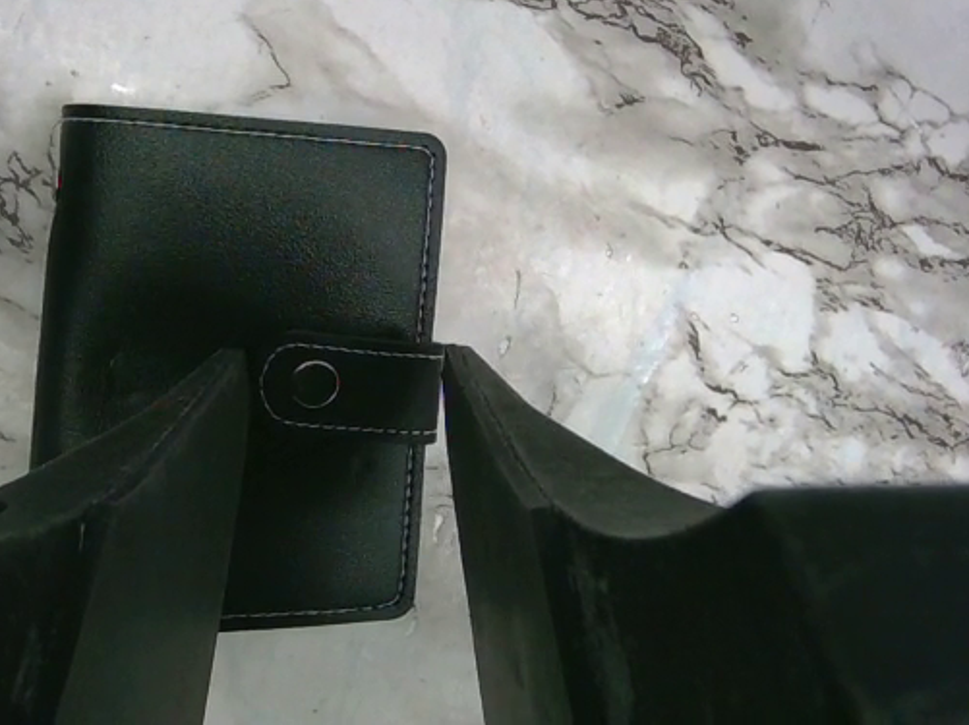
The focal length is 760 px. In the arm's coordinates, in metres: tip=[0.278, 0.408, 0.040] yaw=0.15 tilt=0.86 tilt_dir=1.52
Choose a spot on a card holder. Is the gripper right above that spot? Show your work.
Card holder: at (279, 240)
Going straight down, the gripper lands at: (338, 362)
Offset right in the picture ~ -0.012 m
Offset up in the picture ~ 0.024 m
Picture right, in the arm's axes = (cos(yaw), sin(yaw)) = (cos(0.15), sin(0.15)) = (0.989, 0.149)
Picture up, in the arm's axes = (-sin(yaw), cos(yaw)) = (-0.149, 0.989)
Move = offset right * picture right + offset up * picture up = -0.012 * (0.989, 0.149) + 0.024 * (-0.149, 0.989) = (-0.015, 0.022) m
Goal = tip + move = (0.278, 0.408) + (-0.015, 0.022) = (0.263, 0.430) m
Distance to move = sqrt((-0.015)**2 + 0.022**2) = 0.027 m
Lined up (within 0.02 m)? 0.027 >= 0.02, so no
